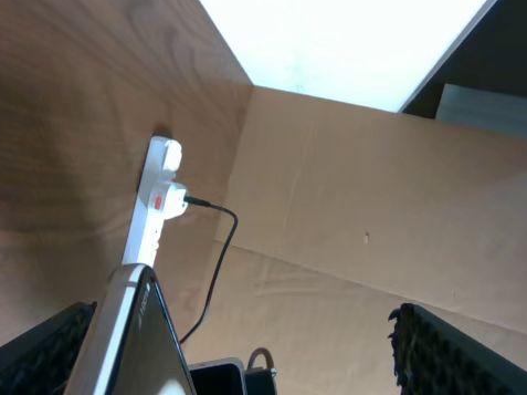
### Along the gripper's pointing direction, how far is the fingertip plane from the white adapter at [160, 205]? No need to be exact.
0.35 meters

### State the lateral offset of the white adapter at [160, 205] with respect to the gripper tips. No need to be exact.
0.12 meters left

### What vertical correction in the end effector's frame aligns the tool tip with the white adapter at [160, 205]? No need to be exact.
0.15 meters down

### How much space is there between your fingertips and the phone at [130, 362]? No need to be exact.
0.03 meters

